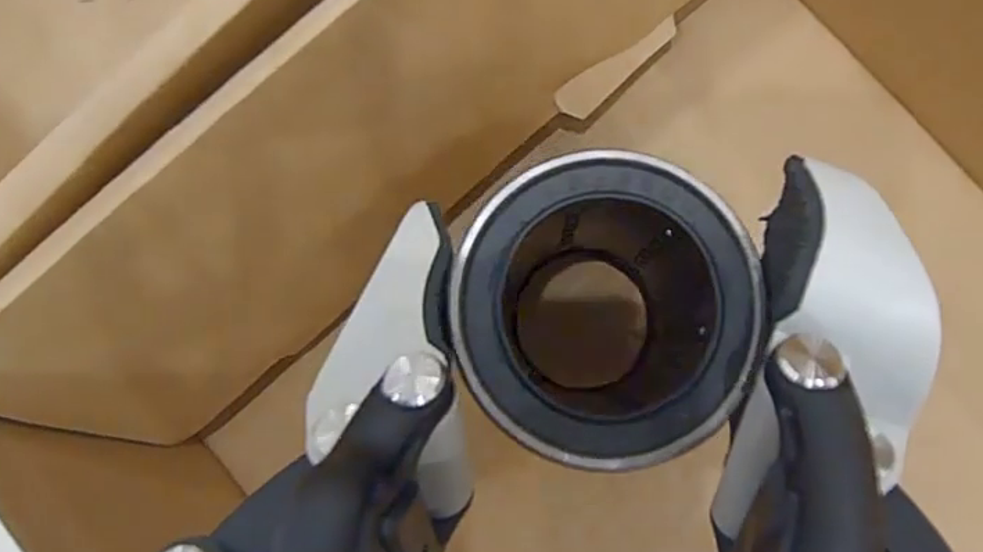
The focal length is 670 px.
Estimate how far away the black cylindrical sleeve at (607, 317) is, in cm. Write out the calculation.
Actual span ≈ 5.0 cm
Endpoints: (607, 151), (607, 470)
Span in pixels = 470 - 151 = 319 px
Distance from the camera = focal length × actual span / span in pixels = 670 × 5.0 / 319 = 10.5 cm
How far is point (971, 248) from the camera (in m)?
0.173
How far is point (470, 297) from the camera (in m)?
0.104
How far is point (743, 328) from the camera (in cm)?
10.4
